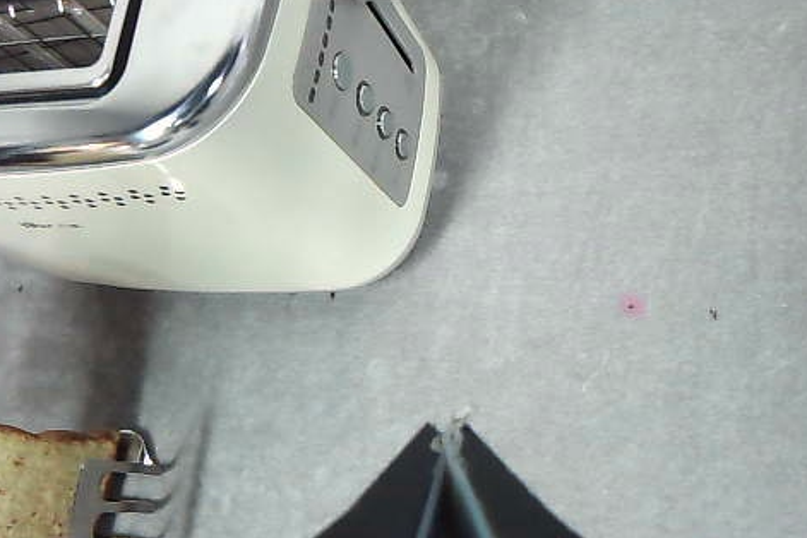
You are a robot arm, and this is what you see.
[request] From the camera's view, which way should the toaster near <155, 95> not be slid if it is meant to get closer to the grey button near <386, 125> sideways: right or left?
(a) right (b) left
[reply] b
[request] To start with the leftmost of the two items in the image, which should the arm pick up, the grey button near <386, 125> or the toaster near <155, 95>?
(a) the grey button (b) the toaster
[reply] b
